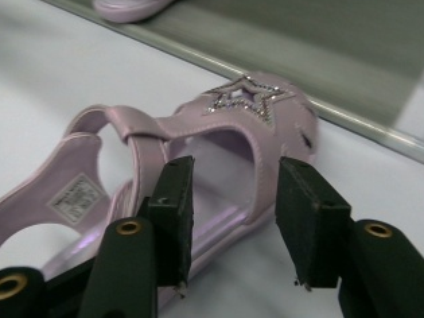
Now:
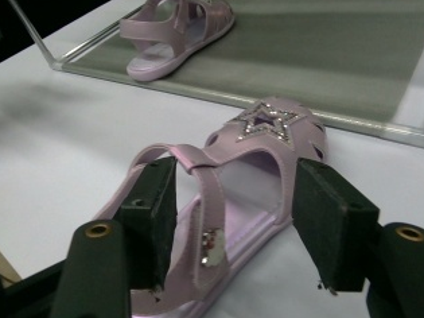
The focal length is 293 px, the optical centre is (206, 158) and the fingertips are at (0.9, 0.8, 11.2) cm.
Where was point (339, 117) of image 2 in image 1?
[337, 111]
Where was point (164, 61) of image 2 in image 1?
[142, 1]
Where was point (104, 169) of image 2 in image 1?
[49, 126]
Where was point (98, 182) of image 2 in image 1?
[40, 142]
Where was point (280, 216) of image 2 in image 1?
[251, 214]
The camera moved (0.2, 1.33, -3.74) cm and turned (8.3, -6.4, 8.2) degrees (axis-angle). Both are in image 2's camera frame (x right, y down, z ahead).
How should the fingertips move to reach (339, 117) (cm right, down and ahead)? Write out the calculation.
Same point in image 1: (337, 111)
Lens distortion: small
With the camera's turn undone = (337, 111) rotated by (-8.3, 6.4, -8.2) degrees = (370, 131)
Disparity in x = 370 − 339 = 31 px
Pixels from centre = 370 − 206 = 164 px
Depth = (focal length × move right − pixels from centre × move ahead) ÷ disparity = (293 × 0.2 − 164 × (-3.74)) ÷ 31 = (58.6 − (-613.36)) ÷ 31 = 671.96 ÷ 31 = 21.7 cm
Right of the camera ≈ 10.0 cm
Down from the camera ≈ -3.1 cm
From the fingertips = (right, down, depth) − fingertips = (10.0, -3.1, 21.7) − (0.9, 0.8, 11.2) = (9.1, -3.9, 10.5) cm
Between the fingers? no
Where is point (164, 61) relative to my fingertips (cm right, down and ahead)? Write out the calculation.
Same point in image 1: (142, 1)
Lens distortion: small
With the camera's turn undone = (142, 1) rotated by (-8.3, 6.4, -8.2) degrees = (161, 62)
Disparity in x = 161 − 164 = -3 px, too small to triangulate
Depth ≈ 31.8 cm
Right of the camera = (x − centre x) × depth ÷ focal length = (164 − 206) × 31.8 ÷ 293 = -4.6 cm
Down from the camera = (y − centre y) × depth ÷ focal length = (61 − 158) × 31.8 ÷ 293 = -10.5 cm
From the fingertips = (right, down, depth) − fingertips = (-4.6, -10.5, 31.8) − (0.9, 0.8, 11.2) = (-5.5, -11.3, 20.6) cm
Between the fingers? no
